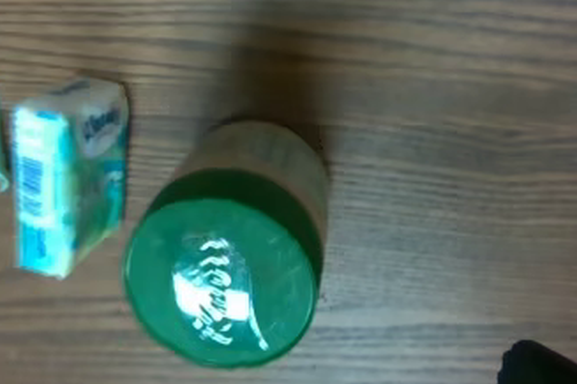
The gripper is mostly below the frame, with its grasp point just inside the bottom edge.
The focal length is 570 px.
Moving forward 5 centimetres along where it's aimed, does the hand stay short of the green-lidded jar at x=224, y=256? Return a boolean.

True

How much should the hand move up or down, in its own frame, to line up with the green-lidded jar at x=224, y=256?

Down: 3.1 centimetres

